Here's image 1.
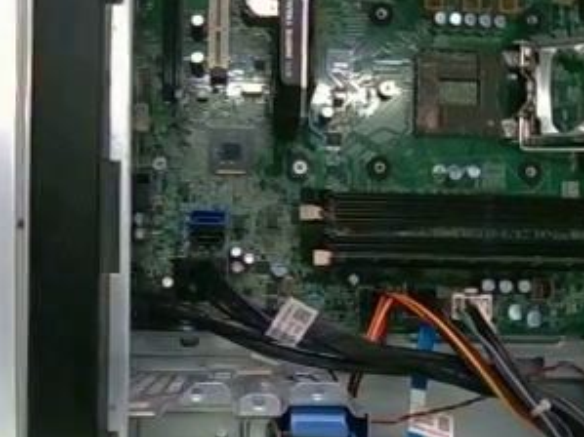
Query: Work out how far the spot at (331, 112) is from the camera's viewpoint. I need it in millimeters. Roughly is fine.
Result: The camera is 375mm from the spot at (331, 112).
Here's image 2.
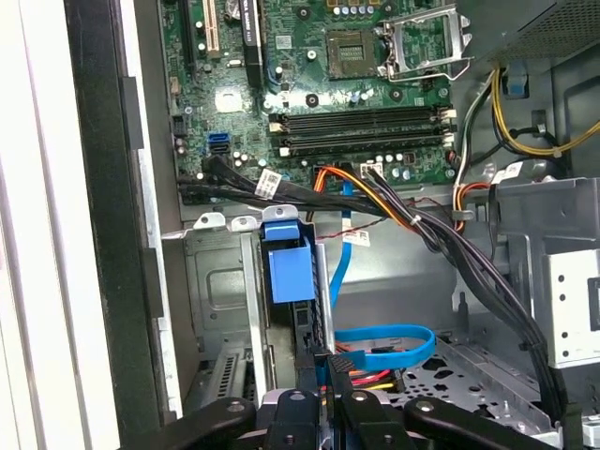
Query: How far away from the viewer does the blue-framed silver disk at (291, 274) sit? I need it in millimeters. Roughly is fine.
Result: Somewhere near 184mm.
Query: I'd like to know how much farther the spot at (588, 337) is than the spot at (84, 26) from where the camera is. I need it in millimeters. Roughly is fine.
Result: Something like 39mm.
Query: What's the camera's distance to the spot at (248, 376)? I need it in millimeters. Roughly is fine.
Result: Around 283mm.
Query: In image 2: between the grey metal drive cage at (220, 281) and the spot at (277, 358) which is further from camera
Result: The grey metal drive cage at (220, 281), by depth.
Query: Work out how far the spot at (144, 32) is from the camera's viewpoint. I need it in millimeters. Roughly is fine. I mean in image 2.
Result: Estimated at 254mm.
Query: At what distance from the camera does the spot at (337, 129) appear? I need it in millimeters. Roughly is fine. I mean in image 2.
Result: It's 317mm away.
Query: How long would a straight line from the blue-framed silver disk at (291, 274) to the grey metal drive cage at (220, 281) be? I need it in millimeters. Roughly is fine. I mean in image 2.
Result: Estimated: 165mm.
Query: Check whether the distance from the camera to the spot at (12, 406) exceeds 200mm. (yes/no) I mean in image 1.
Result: yes
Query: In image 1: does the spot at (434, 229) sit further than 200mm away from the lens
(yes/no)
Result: yes
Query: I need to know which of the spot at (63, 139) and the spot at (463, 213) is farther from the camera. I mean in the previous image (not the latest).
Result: The spot at (463, 213) is more distant.
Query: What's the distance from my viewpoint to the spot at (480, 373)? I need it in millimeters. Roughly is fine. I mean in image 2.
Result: 268mm.
